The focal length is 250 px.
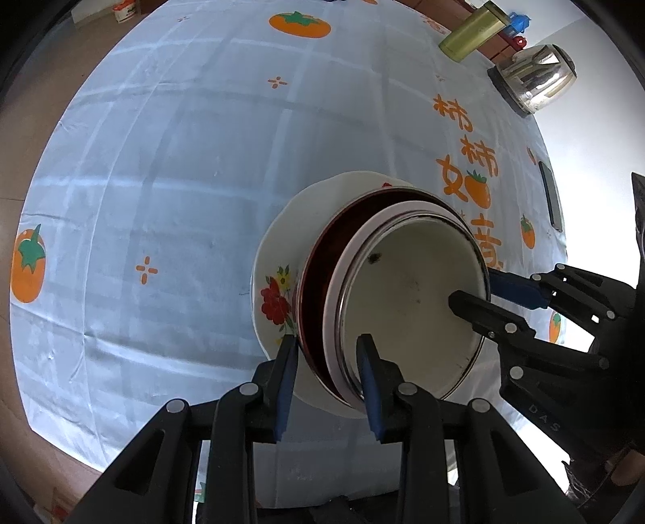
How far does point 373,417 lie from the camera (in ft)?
0.243

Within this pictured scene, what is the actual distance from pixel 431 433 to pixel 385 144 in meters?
0.249

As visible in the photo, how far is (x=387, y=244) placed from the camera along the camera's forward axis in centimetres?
15.4

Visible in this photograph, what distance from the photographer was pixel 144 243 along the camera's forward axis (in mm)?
155

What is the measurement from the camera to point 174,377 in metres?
0.157

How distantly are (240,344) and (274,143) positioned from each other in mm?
170

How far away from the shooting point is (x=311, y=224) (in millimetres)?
159

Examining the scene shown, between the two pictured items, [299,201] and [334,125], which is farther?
[334,125]

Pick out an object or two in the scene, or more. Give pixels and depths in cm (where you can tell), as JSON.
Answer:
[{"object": "dark red bowl", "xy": [318, 281], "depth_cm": 10.2}, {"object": "steel kettle", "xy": [533, 76]}, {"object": "dark phone", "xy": [550, 195]}, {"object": "white flowered plate", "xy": [277, 258], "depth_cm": 14.8}, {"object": "green cylindrical canister", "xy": [472, 32]}]

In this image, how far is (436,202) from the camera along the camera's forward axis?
5.17 inches

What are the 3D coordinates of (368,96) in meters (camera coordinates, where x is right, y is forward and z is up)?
(0.049, 0.224, 0.206)

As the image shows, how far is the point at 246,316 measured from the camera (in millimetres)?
178

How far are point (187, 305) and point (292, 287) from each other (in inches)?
3.30

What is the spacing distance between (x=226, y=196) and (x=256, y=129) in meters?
0.070

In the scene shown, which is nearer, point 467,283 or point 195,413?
point 195,413

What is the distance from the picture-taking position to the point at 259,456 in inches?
6.77

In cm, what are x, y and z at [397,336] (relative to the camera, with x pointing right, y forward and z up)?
(5.0, 16.5, -4.1)

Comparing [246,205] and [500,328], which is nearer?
[500,328]
